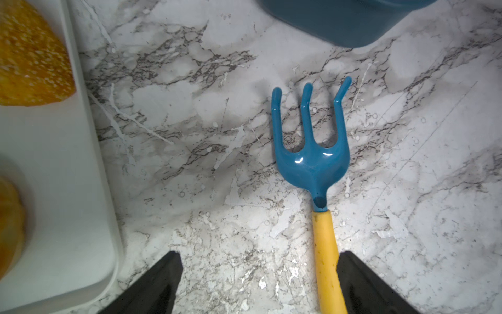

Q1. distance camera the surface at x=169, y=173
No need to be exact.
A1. 16 cm

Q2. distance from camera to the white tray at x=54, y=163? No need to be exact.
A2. 16 cm

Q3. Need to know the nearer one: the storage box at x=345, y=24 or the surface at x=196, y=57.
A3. the storage box at x=345, y=24

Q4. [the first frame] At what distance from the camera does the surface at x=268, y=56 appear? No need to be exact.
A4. 17 cm

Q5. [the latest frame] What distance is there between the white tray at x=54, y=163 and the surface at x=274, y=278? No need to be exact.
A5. 22 cm

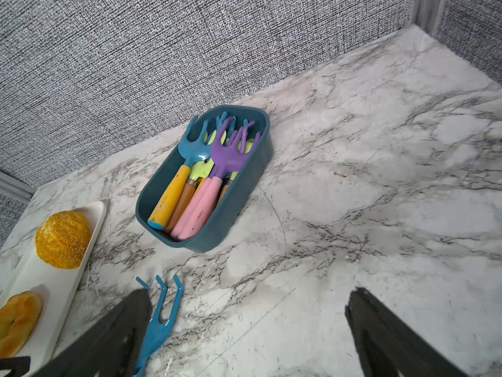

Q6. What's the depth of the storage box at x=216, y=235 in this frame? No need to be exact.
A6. 30 cm

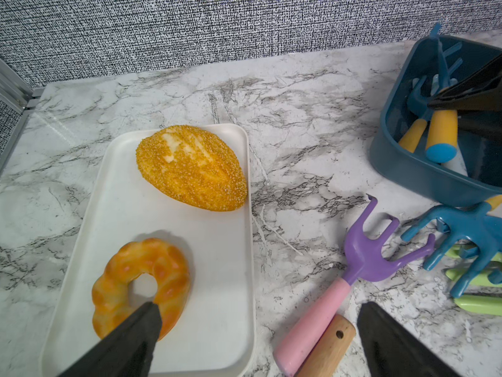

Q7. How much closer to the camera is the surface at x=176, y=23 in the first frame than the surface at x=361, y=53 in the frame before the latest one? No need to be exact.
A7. 27 cm

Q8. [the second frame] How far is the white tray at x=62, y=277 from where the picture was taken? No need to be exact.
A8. 42 cm

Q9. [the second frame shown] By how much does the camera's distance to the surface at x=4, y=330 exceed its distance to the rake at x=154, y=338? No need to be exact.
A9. 8 cm

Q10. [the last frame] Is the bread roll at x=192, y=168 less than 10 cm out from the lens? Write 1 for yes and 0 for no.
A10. 0

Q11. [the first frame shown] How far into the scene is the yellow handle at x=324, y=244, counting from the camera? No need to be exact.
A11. 15 cm

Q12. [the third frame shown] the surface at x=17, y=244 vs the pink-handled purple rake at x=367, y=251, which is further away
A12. the surface at x=17, y=244

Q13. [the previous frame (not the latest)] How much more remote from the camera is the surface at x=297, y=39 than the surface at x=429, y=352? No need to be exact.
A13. 38 cm

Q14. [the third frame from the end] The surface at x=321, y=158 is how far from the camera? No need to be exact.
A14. 16 cm

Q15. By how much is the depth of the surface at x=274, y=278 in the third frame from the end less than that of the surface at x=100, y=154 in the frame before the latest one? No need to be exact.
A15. 44 cm

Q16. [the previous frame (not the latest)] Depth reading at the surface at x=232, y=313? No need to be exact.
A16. 27 cm

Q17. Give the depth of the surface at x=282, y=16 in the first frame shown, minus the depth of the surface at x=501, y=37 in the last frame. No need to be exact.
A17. -24 cm

